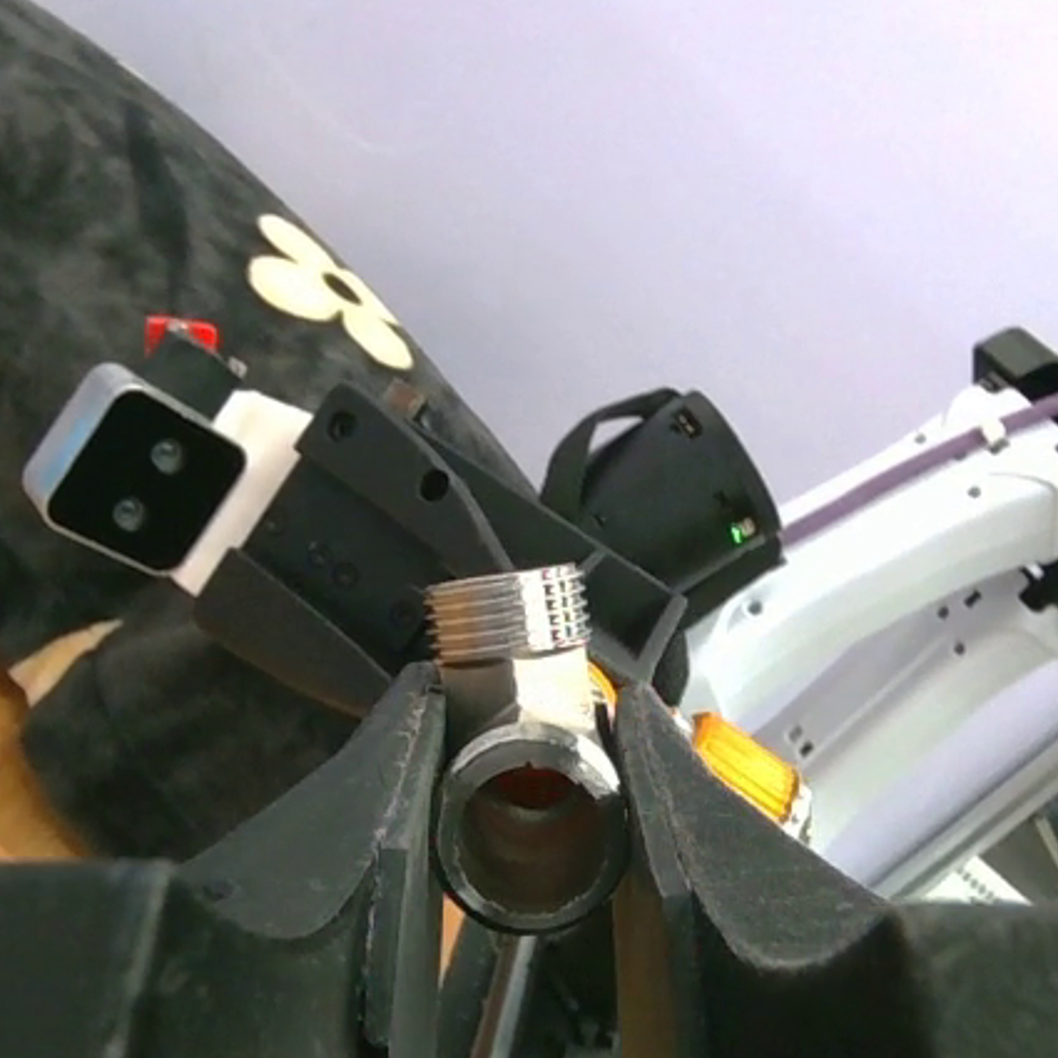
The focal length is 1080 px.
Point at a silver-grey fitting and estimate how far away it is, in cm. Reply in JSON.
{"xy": [526, 795], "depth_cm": 12.2}
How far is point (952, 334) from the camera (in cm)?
75.0
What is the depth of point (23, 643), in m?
0.478
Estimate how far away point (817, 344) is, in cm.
76.4
